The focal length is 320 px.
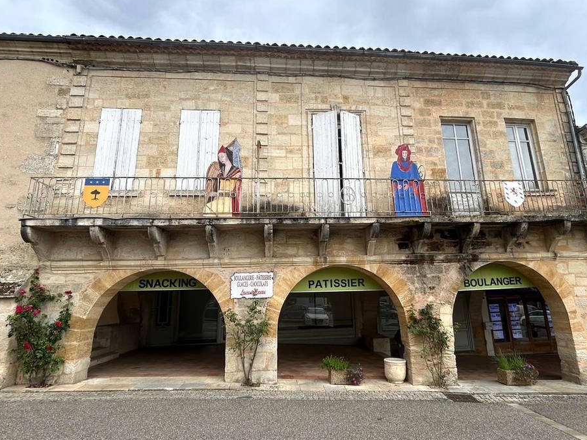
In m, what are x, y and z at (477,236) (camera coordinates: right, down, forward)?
(3.94, 0.36, 6.97)

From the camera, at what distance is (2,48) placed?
732 centimetres

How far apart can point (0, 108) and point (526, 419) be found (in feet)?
37.6

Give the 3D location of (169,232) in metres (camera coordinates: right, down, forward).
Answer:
(-2.50, 0.26, 6.58)

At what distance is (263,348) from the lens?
20.7 ft

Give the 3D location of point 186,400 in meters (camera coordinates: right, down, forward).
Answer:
(-1.74, 2.94, 5.38)

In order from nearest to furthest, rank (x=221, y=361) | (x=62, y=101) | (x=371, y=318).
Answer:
1. (x=62, y=101)
2. (x=221, y=361)
3. (x=371, y=318)

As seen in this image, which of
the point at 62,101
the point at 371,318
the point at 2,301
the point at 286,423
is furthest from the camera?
the point at 371,318

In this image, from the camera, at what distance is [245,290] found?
6460mm

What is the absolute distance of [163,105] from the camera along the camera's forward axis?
24.5 feet

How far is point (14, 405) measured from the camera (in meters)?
5.03

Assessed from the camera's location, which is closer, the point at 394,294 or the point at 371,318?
the point at 394,294

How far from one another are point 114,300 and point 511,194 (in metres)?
10.7

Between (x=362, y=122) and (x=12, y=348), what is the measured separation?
27.2 feet

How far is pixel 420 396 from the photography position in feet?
18.9

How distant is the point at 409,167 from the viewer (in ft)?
23.6

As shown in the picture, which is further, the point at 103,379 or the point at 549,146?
the point at 549,146

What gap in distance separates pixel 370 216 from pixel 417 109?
3.24 metres

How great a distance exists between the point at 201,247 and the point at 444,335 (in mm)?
5121

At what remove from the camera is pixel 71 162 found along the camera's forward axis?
275 inches

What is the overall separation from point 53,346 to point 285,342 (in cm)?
757

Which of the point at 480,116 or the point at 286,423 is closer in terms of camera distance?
the point at 286,423

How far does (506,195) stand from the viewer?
7.11 metres
